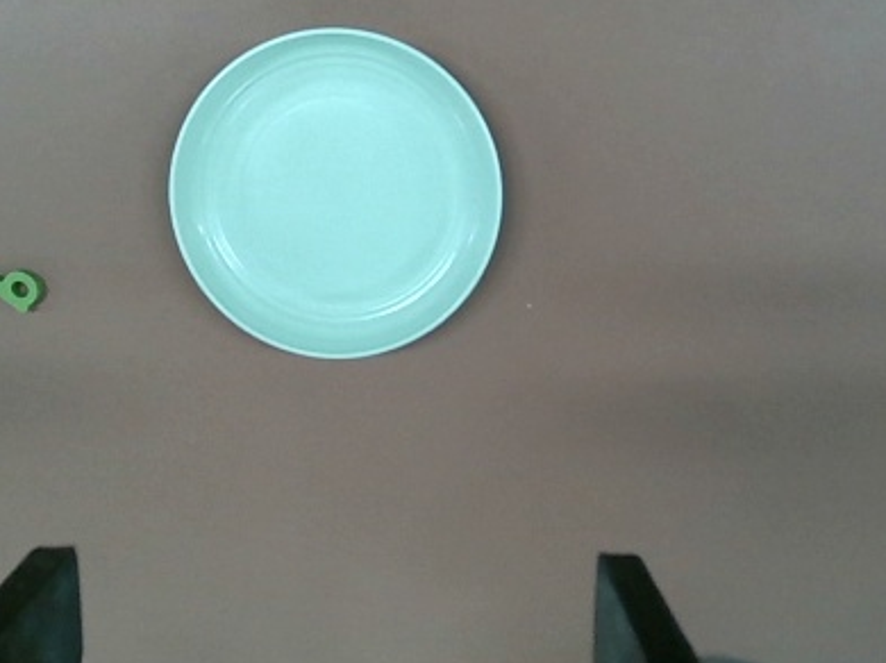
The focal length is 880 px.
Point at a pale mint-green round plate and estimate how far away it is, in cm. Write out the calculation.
Position in the image: (335, 169)
Endpoints: (171, 194), (500, 194)
Size in the image = 500 - 171 = 329 px
Physical size ≈ 19.6 cm
Distance from the camera = focal length * physical size / size in the image = 880 * 19.6 / 329 = 52.4 cm
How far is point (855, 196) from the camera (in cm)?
53.5
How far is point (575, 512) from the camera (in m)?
0.585
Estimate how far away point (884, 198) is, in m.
0.535
